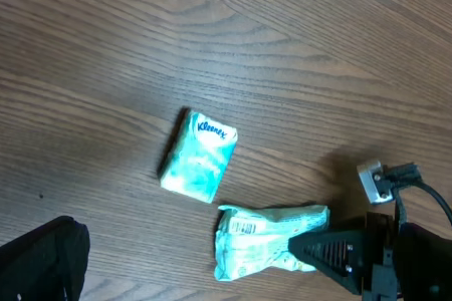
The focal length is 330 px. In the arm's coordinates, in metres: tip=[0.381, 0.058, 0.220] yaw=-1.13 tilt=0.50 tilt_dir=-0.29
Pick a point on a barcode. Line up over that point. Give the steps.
Barcode: at (243, 226)
Spot straight below the gripper: (153, 133)
Error right in the picture: about 0.084 m
Error up in the picture: about -0.092 m
Picture right, in the arm's axes = (cos(yaw), sin(yaw)) = (cos(-1.13), sin(-1.13)) = (0.427, -0.904)
Picture up, in the arm's axes = (-sin(yaw), cos(yaw)) = (0.904, 0.427)
Move = error right * picture right + error up * picture up = 0.084 * (0.427, -0.904) + (-0.092) * (0.904, 0.427) = (-0.047, -0.115) m
Goal = tip + move = (0.381, 0.058) + (-0.047, -0.115) = (0.334, -0.057) m
Distance to move = sqrt((-0.047)^2 + (-0.115)^2) = 0.124 m
Lined up before the move (within 0.02 m)? 0.124 >= 0.02, so no
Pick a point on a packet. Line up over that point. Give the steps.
Packet: at (256, 242)
Spot straight below the gripper: (153, 133)
Error right in the picture: about 0.096 m
Error up in the picture: about -0.110 m
Picture right, in the arm's axes = (cos(yaw), sin(yaw)) = (cos(-1.13), sin(-1.13)) = (0.427, -0.904)
Picture up, in the arm's axes = (-sin(yaw), cos(yaw)) = (0.904, 0.427)
Move = error right * picture right + error up * picture up = 0.096 * (0.427, -0.904) + (-0.110) * (0.904, 0.427) = (-0.058, -0.134) m
Goal = tip + move = (0.381, 0.058) + (-0.058, -0.134) = (0.323, -0.076) m
Distance to move = sqrt((-0.058)^2 + (-0.134)^2) = 0.146 m
Lined up before the move (within 0.02 m)? 0.146 >= 0.02, so no
